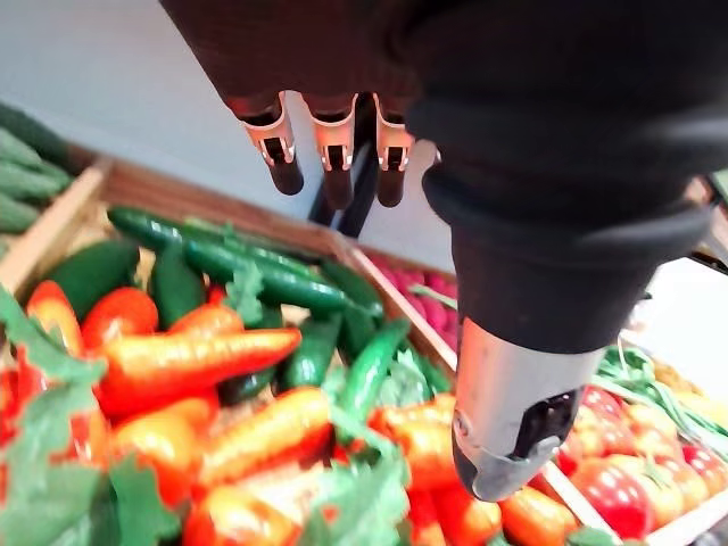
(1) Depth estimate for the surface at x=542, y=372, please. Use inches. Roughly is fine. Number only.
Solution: 3
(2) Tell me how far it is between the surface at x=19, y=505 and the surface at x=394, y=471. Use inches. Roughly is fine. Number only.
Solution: 6
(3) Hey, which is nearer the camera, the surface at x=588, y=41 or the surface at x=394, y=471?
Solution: surface at x=588, y=41
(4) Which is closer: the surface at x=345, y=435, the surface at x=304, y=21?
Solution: surface at x=304, y=21
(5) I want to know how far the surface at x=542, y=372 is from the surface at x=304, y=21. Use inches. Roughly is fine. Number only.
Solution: 3
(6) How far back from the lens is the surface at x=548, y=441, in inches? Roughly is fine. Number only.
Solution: 3
